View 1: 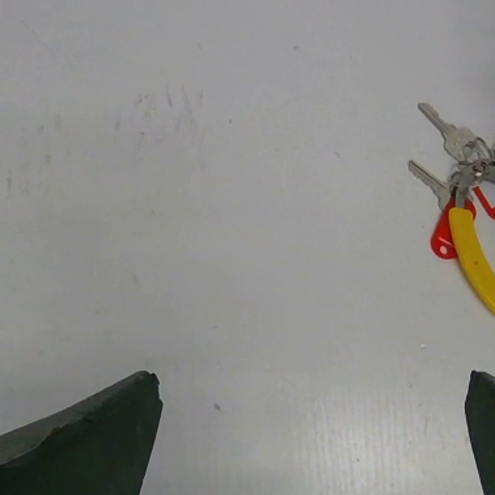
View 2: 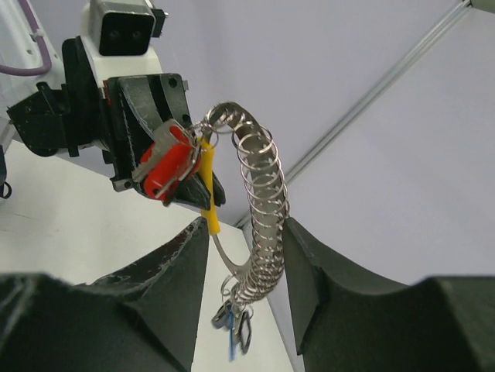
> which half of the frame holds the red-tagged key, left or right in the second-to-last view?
right
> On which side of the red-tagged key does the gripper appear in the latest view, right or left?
right
